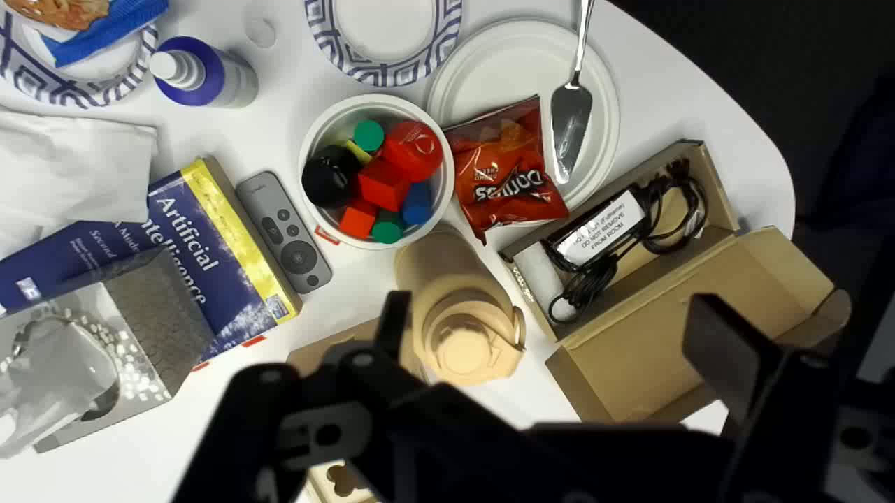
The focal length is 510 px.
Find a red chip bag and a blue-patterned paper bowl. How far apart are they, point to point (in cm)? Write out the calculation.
Red chip bag: at (505, 187), depth: about 54.2 cm
Blue-patterned paper bowl: at (26, 72), depth: about 48.2 cm
Gap across the image: about 46.7 cm
Depth gap = 54.2 - 48.2 = 6.0 cm
Straight-line distance = sqrt(gap across the image^2 + depth gap^2) = sqrt(46.7^2 + 6.0^2) = 47.1 cm
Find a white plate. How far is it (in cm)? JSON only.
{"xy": [507, 65], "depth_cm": 54.7}
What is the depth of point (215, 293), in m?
0.540
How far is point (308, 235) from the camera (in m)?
0.564
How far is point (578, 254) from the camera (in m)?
0.581
